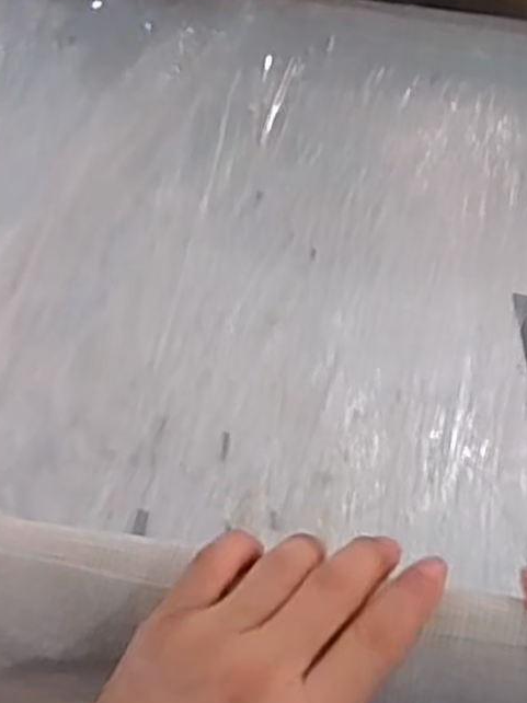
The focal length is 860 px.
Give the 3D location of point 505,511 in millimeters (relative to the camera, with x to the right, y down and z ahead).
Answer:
(239, 157, 843)

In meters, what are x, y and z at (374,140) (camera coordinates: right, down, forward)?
(0.146, -0.278, 1.099)

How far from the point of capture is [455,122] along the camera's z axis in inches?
43.44

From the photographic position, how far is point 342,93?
1138 millimetres

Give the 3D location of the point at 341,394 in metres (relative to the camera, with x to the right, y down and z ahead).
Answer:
(0.085, 0.045, 0.924)

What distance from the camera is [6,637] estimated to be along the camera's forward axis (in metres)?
0.41

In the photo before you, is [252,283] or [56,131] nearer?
[252,283]

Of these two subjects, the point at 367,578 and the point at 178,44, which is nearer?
the point at 367,578

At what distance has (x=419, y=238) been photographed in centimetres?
101.8

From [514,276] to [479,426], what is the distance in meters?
0.20

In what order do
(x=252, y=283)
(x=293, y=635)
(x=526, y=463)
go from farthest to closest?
(x=252, y=283), (x=526, y=463), (x=293, y=635)

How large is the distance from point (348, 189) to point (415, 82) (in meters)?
0.21

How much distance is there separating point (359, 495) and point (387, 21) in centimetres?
72.0

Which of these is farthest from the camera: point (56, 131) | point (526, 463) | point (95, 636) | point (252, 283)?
point (56, 131)

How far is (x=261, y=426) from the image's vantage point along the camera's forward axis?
0.91 m

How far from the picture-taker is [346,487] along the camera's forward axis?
872 mm

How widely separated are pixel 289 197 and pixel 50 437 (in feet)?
1.34

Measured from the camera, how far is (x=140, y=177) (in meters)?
1.08

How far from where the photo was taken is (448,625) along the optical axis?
36.7cm

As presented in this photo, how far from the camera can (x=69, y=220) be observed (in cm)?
104.6

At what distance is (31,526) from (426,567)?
185 millimetres

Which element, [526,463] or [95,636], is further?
[526,463]

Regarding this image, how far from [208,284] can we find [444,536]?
388 millimetres
